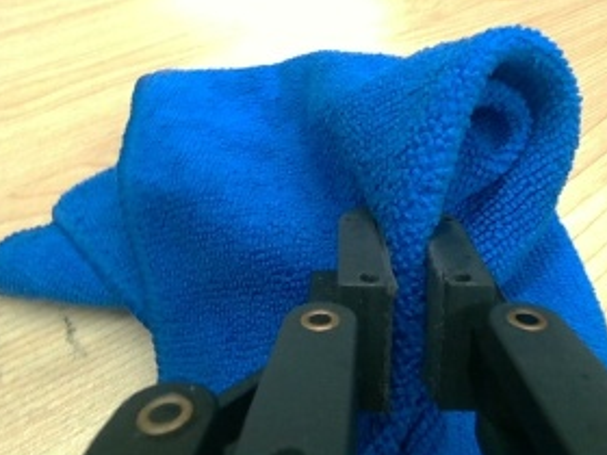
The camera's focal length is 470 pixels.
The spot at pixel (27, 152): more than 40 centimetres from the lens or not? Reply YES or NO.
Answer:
NO
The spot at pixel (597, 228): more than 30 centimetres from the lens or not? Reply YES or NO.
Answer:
NO
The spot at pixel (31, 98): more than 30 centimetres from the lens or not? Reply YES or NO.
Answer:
NO
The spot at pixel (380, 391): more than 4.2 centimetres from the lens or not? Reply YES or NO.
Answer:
YES
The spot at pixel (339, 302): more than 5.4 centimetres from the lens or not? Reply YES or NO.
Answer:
YES
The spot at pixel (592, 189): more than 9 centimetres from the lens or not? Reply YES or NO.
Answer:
YES
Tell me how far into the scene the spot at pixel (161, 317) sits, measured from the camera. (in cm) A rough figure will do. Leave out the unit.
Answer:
13
